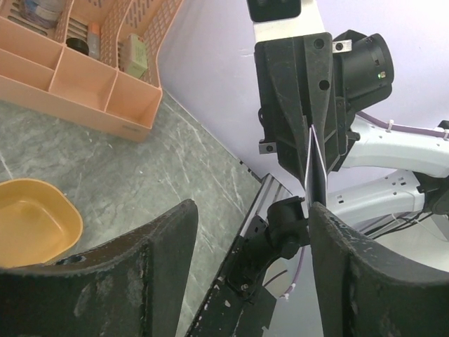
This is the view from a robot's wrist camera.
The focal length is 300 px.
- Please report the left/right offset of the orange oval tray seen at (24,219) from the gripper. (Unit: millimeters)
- Left: 282 mm.
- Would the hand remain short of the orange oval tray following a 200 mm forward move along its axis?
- No.
